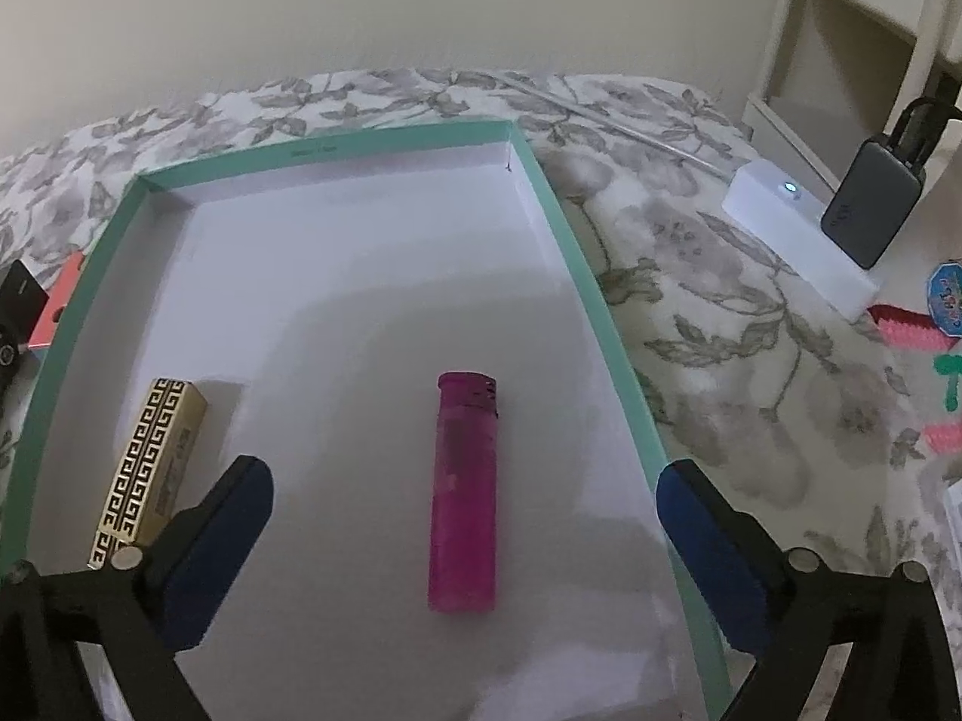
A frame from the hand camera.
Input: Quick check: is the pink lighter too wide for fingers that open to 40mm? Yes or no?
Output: No.
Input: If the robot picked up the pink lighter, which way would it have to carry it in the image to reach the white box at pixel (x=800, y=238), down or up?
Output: Up.
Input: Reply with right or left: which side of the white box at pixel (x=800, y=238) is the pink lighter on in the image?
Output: Left.
